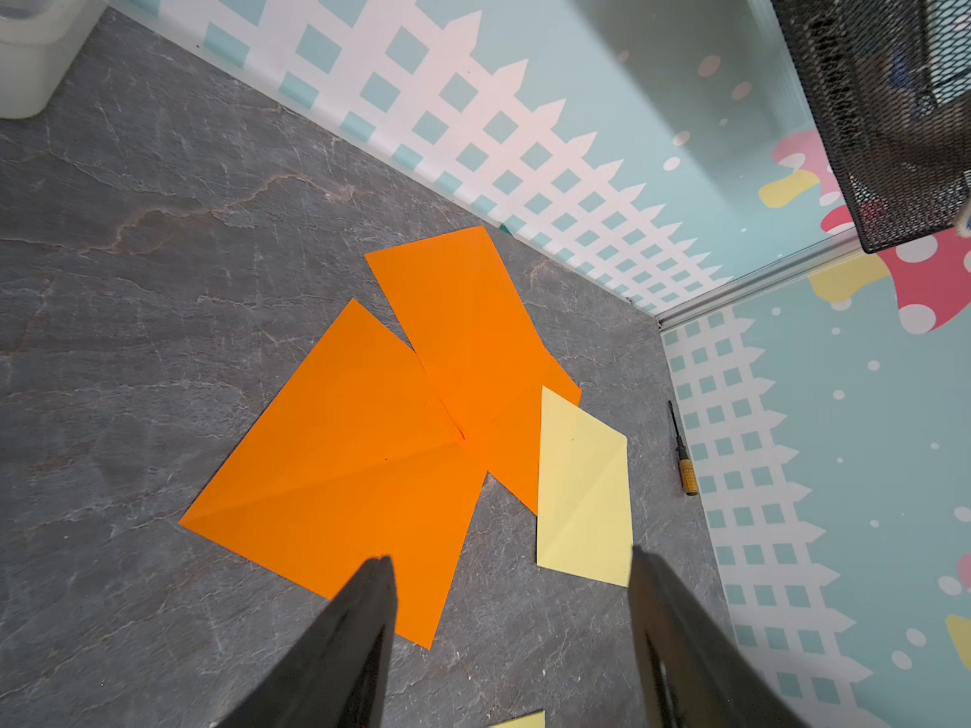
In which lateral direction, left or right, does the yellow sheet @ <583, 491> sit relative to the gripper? right
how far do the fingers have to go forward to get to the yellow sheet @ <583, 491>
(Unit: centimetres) 31.2 cm
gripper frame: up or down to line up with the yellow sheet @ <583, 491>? down
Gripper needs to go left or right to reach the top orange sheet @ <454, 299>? left
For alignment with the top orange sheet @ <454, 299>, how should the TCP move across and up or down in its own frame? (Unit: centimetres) left: 5.7 cm / down: 6.3 cm
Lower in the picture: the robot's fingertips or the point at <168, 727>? the point at <168, 727>
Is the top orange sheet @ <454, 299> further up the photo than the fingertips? yes
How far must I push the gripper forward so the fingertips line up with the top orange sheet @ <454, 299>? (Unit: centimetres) 35.9 cm
